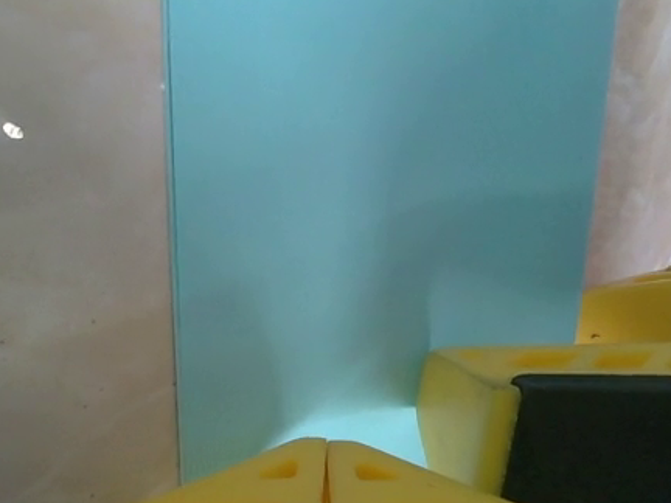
Pixel 229,477 appears at a camera distance of 7.7 cm.
Pixel 272,166 appears at a camera distance of 8.8 cm.
Pixel 198,233 appears at a camera distance of 8.3 cm.
Pixel 274,221 appears at a camera distance of 9.0 cm.
Pixel 339,322 appears at a camera distance of 10.1 cm.
Pixel 632,320 appears at a camera distance of 14.3 cm.
Taking depth into account, pixel 272,166 and pixel 458,61 are 4.4 cm apart.
The distance from the camera to pixel 458,61 is 11.0 cm.
